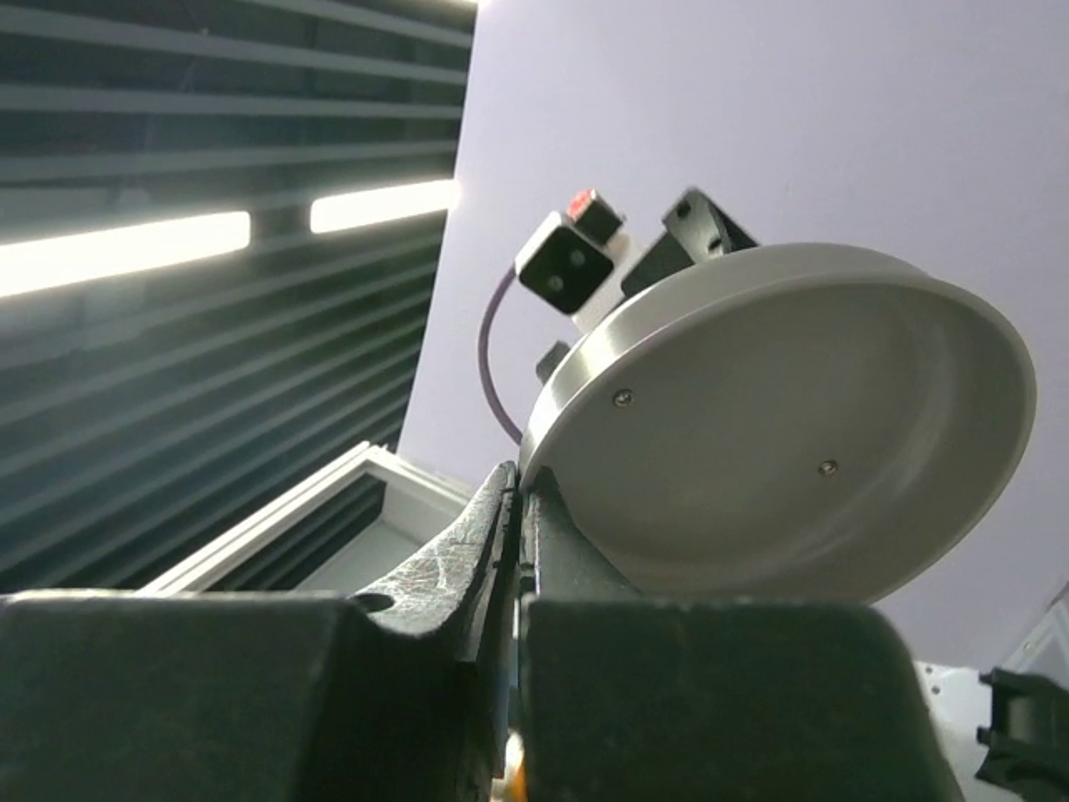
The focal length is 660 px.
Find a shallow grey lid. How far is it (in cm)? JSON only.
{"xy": [792, 421], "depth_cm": 16.5}
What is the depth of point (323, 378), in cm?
353.4
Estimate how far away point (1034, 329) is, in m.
0.656
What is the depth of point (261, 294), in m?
2.922
